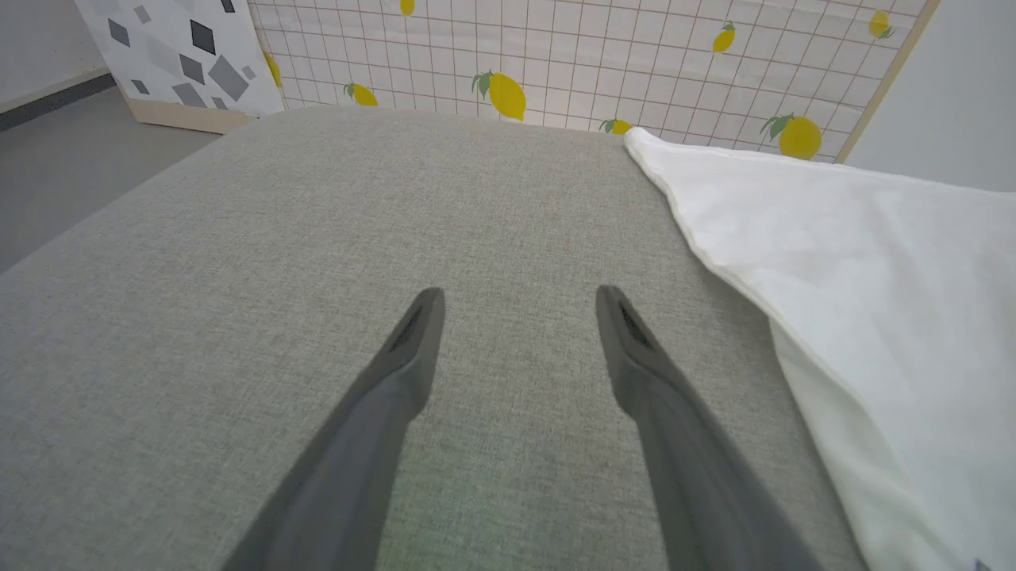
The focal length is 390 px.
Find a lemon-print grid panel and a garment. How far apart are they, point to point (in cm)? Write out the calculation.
Lemon-print grid panel: at (556, 55), depth ≈ 75.3 cm
Garment: at (874, 277), depth ≈ 19.7 cm
Gap in the image plane ≈ 43.7 cm
Depth gap = 75.3 - 19.7 = 55.6 cm
Straight-line distance = sqrt(gap in the image plane^2 + depth gap^2) = sqrt(43.7^2 + 55.6^2) = 70.7 cm
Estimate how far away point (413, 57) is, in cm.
82.2
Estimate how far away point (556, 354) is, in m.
0.16
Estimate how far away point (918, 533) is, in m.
0.11
